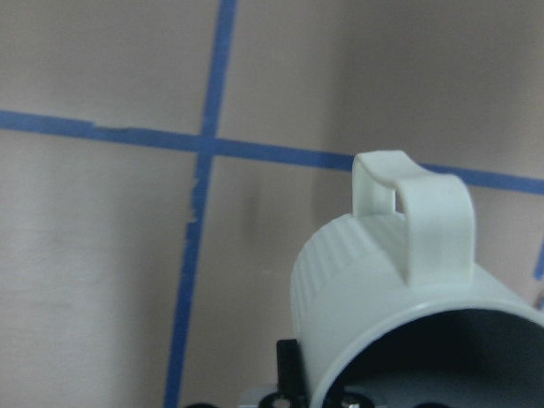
The straight-line distance between the surface at [16, 259] and the surface at [159, 205] is 0.090 m.
The camera's distance to the surface at [349, 363] is greater than its distance to the surface at [456, 199] by 0.074 m.
The vector from the surface at [276, 329] to the surface at [37, 9] has a length of 0.233 m.
From the surface at [349, 363] to the surface at [456, 199] it is 0.104 m.
The distance between the lens and the surface at [37, 9] is 0.232 m.
The surface at [159, 205] has a depth from the camera of 0.260 m.
The surface at [276, 329] sits 0.285 m from the camera.
In camera coordinates, the surface at [139, 44] has a depth of 0.242 m.
